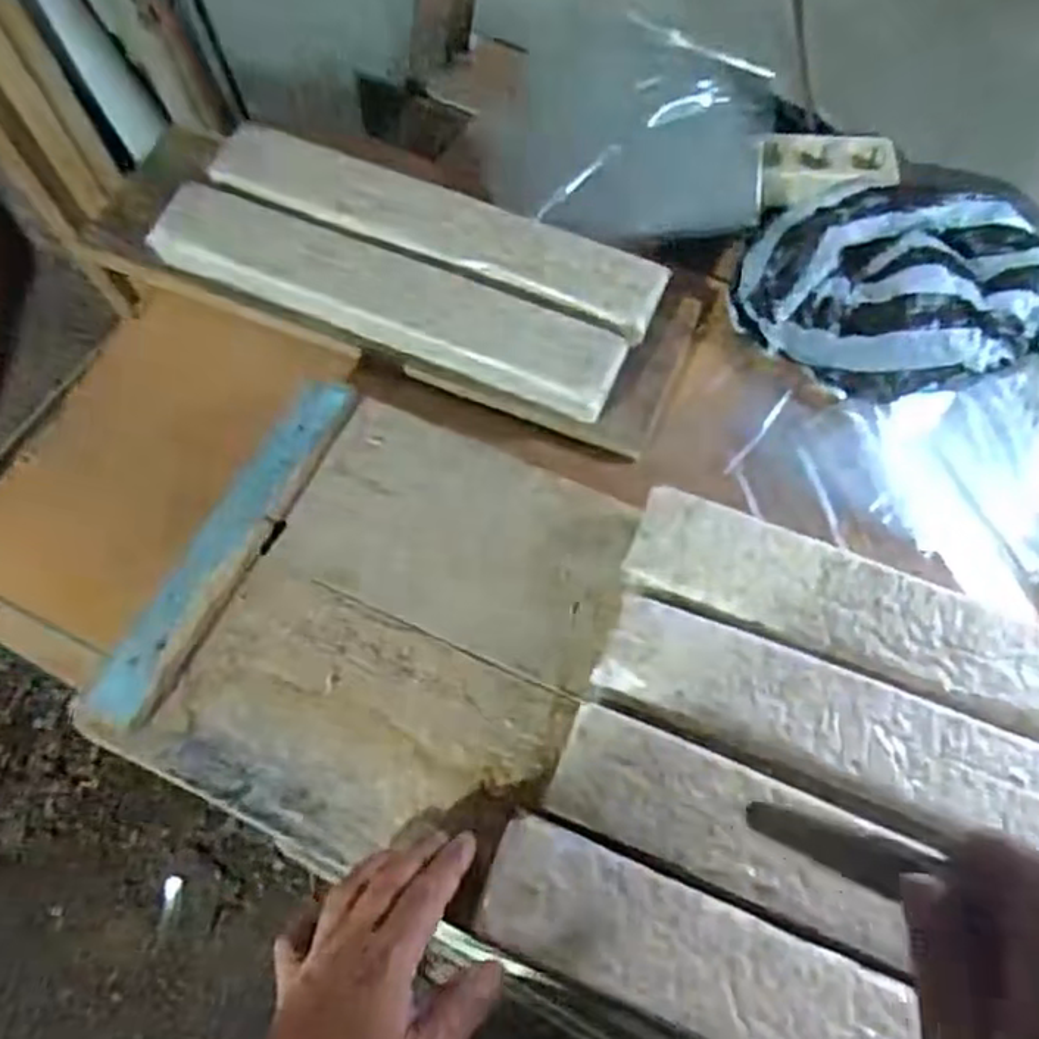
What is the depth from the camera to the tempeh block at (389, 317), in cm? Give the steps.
Edge pixels: (158, 217), (613, 384)
Physical span across the view ≈ 36.8 cm
Apparent span = √((613 - 158)² + (384 - 217)²) = 485 px
Focal length ≈ 910 px
Depth = focal length × physical span / apparent span = 910 × 36.8 / 485 = 69.0 cm
